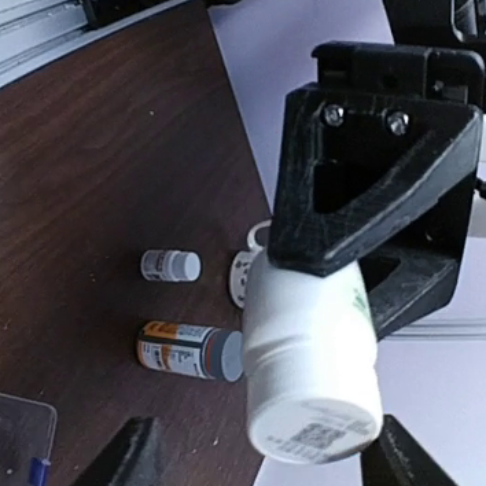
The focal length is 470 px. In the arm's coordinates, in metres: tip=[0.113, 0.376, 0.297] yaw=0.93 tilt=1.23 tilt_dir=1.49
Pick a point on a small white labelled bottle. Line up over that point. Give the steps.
Small white labelled bottle: at (308, 327)
Spot straight below the gripper: (262, 439)
Gap right in the picture: about -0.004 m
Gap up in the picture: about 0.027 m
Picture right, in the arm's axes = (cos(yaw), sin(yaw)) = (cos(0.93), sin(0.93)) = (0.598, 0.802)
Picture up, in the arm's axes = (-sin(yaw), cos(yaw)) = (-0.802, 0.598)
Move = gap right * picture right + gap up * picture up = -0.004 * (0.598, 0.802) + 0.027 * (-0.802, 0.598) = (-0.024, 0.013) m
New position = tip + move = (0.113, 0.376) + (-0.024, 0.013) = (0.089, 0.389) m
Distance to move = sqrt((-0.024)^2 + 0.013^2) = 0.027 m
Lined up before the move (within 0.02 m)? 0.027 >= 0.02, so no
